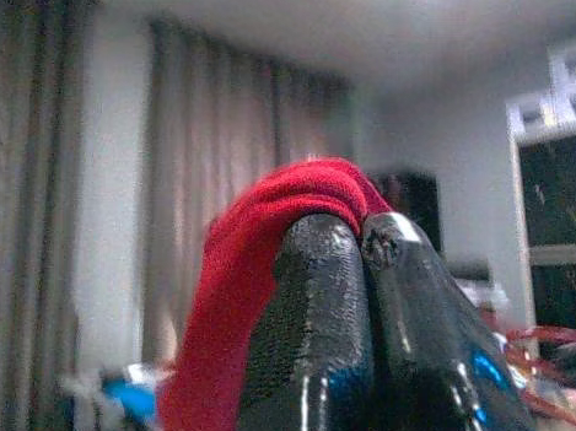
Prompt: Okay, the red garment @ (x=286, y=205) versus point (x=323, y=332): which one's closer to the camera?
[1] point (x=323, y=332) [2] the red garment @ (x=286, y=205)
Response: [1]

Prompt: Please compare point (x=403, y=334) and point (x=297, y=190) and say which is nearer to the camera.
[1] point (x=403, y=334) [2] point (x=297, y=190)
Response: [1]

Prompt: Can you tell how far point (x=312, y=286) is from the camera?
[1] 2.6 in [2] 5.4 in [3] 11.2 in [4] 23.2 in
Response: [1]

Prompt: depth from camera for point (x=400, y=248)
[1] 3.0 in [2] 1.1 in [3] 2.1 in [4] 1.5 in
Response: [1]

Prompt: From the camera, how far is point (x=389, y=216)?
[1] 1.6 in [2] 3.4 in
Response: [2]

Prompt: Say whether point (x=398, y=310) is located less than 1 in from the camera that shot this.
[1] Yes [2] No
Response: [2]

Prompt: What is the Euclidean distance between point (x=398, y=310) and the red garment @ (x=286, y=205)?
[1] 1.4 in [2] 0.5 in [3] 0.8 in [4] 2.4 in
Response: [1]

